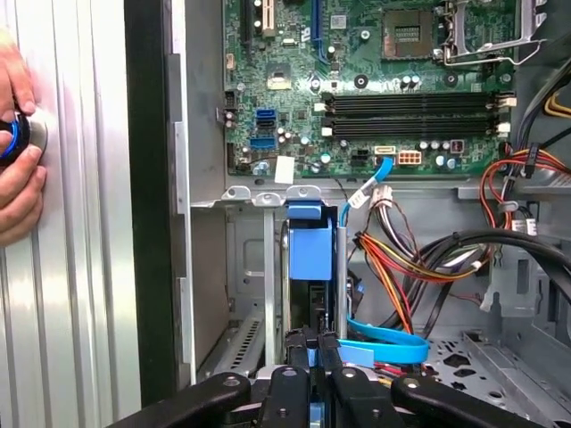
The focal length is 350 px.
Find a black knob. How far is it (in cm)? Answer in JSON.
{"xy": [19, 128], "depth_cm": 33.4}
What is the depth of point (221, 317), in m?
0.31
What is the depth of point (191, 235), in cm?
17.6
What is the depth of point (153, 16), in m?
0.16
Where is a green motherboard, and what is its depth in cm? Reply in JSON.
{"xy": [337, 85], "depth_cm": 30.8}
